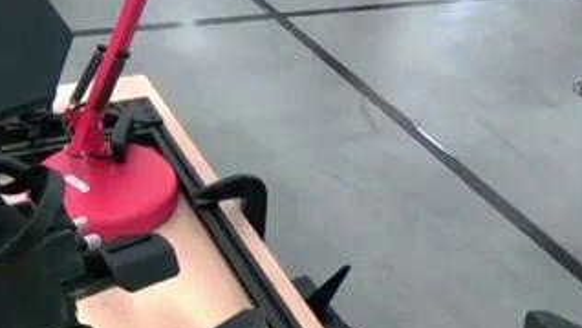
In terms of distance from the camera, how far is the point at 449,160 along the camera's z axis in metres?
2.442

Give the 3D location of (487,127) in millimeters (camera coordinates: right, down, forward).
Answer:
(906, -167, 2702)

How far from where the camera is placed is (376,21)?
362.4 cm

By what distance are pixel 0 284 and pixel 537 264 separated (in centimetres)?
199.9

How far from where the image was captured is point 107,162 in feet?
2.123

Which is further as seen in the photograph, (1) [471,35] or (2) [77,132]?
(1) [471,35]

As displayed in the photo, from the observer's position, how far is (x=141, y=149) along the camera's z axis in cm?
67.3

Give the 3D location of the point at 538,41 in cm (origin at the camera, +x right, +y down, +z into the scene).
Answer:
(152.0, -74.7, 362.2)

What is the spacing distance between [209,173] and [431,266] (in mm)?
1369

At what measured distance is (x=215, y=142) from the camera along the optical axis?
7.809 feet

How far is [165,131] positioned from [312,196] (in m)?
1.434

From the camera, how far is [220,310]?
1.732ft

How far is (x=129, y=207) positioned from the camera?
0.596 m

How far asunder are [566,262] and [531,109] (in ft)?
3.770

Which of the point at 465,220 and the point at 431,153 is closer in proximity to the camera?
the point at 465,220

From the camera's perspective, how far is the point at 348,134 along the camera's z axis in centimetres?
252.7

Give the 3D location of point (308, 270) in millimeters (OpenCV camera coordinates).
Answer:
(56, 329, 1820)

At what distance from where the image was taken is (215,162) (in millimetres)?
2271

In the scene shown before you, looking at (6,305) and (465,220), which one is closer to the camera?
(6,305)

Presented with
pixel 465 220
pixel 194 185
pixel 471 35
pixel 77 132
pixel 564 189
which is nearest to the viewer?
pixel 77 132

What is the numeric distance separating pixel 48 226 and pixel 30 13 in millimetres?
68

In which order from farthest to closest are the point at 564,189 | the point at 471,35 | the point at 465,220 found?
the point at 471,35, the point at 564,189, the point at 465,220

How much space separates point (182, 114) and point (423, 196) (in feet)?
3.429
